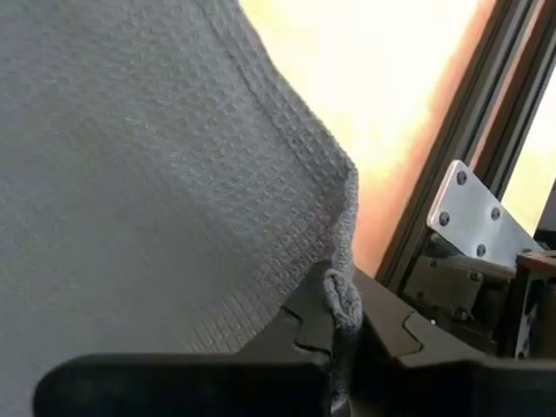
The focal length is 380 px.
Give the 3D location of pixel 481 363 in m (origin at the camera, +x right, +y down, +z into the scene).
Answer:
(0.020, 0.016, 0.036)

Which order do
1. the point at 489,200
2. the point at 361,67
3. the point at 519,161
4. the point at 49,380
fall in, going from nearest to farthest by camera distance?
the point at 49,380 → the point at 361,67 → the point at 489,200 → the point at 519,161

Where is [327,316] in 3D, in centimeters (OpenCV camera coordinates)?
(0.9, 2.0, 7.0)

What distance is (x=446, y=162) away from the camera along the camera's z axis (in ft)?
0.818

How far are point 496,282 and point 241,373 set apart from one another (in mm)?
190

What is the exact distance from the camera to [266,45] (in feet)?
0.634

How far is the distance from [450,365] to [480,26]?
312 millimetres

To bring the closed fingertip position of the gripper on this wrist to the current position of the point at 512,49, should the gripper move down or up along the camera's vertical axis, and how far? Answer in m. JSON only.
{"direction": "up", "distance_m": 0.137}

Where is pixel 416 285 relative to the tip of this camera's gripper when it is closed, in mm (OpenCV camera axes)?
(61, 25, 102)

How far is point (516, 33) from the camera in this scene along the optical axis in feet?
0.882

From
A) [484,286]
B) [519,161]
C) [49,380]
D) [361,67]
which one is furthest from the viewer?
[519,161]

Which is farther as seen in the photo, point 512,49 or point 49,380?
point 512,49

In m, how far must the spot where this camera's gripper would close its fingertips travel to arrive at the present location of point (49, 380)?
0.082

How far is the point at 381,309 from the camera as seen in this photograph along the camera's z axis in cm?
7.3

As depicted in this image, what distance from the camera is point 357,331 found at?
2.87 inches

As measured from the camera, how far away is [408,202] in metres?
0.258

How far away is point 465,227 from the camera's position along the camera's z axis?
254 mm

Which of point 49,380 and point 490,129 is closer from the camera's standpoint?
point 49,380

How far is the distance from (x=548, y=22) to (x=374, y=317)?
35.1 centimetres

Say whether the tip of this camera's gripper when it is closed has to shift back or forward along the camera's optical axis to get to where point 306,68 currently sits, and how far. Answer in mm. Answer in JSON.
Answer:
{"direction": "forward", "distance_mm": 98}

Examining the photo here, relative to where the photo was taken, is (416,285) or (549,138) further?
(549,138)

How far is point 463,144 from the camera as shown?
0.251 m

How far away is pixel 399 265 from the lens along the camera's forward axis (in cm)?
22.8

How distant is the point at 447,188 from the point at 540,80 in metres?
0.148

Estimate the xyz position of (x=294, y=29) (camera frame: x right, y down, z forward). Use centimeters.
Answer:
(0.9, -9.5, 20.0)

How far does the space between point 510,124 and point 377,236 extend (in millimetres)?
146
